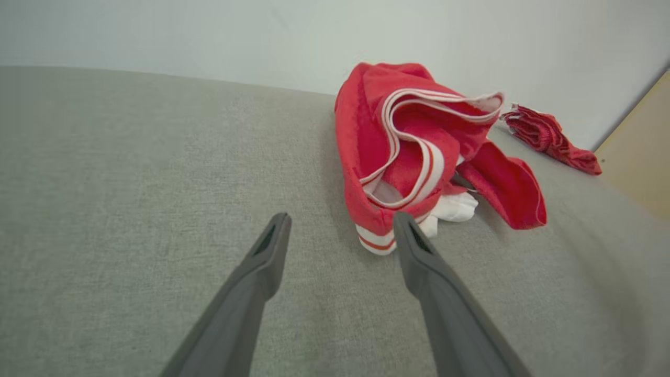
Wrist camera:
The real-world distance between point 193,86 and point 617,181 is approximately 60 inches.
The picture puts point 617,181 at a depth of 40 inches.
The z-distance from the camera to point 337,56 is 23 inches.
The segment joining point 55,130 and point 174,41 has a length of 15 inches.
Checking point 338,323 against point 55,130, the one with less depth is point 338,323.
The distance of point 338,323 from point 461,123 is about 6 inches.
